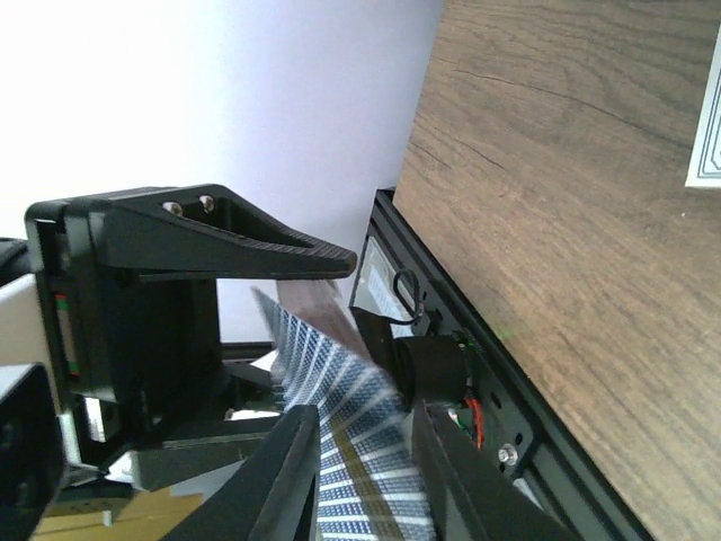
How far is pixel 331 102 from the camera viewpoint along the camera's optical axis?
0.54 m

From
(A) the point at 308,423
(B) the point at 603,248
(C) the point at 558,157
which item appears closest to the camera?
(A) the point at 308,423

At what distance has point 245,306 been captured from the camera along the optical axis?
2.234ft

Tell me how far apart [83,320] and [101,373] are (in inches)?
0.74

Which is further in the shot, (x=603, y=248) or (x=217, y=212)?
(x=603, y=248)

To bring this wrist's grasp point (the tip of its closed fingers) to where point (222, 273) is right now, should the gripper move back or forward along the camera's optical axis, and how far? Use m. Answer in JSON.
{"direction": "forward", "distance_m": 0.044}

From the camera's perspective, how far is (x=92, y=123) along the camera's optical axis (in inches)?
19.00

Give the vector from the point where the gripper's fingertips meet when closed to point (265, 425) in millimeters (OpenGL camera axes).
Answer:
(-36, -23, -68)

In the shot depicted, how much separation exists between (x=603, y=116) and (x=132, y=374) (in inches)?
11.41

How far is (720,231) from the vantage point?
20.7 cm

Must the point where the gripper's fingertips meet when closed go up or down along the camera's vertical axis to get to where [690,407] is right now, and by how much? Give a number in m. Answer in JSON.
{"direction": "down", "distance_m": 0.035}

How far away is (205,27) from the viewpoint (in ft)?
1.51

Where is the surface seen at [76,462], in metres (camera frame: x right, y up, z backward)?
(-0.104, -0.071, -0.160)

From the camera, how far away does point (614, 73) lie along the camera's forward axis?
262 mm

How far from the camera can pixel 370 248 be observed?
642mm

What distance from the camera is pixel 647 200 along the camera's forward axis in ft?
0.79

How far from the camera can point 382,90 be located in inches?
21.69

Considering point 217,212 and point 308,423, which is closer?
point 308,423

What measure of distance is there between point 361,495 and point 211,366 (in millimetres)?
110

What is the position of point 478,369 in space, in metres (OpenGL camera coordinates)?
(0.101, -0.083, -0.370)

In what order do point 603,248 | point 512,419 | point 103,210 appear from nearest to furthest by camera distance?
point 103,210 < point 603,248 < point 512,419

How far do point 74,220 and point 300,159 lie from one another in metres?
0.46

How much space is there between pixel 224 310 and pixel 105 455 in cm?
52.4

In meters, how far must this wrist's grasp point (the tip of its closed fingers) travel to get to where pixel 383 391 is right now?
0.01

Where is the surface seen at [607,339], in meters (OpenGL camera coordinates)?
(0.151, -0.042, -0.265)

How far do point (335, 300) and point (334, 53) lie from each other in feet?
1.52
